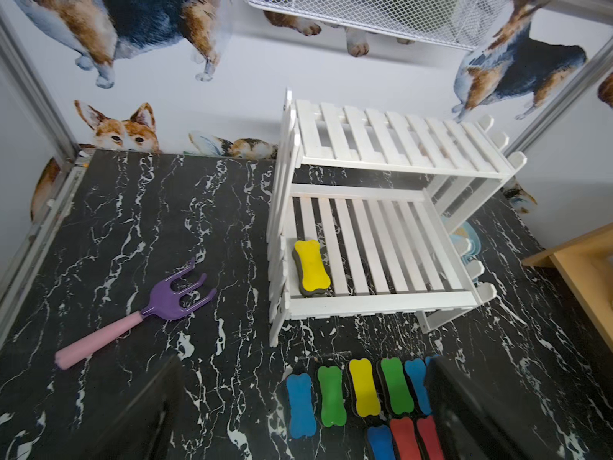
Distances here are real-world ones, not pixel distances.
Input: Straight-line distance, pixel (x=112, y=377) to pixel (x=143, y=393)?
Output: 15 inches
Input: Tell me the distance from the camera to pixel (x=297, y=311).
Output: 12 inches
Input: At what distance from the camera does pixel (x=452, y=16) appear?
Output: 15 inches
